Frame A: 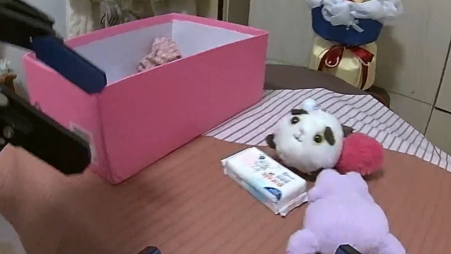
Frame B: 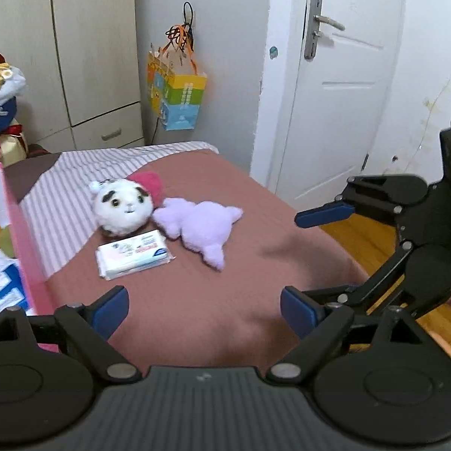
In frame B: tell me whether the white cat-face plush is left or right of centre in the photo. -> Left.
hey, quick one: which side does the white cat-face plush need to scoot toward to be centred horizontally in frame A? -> Left.
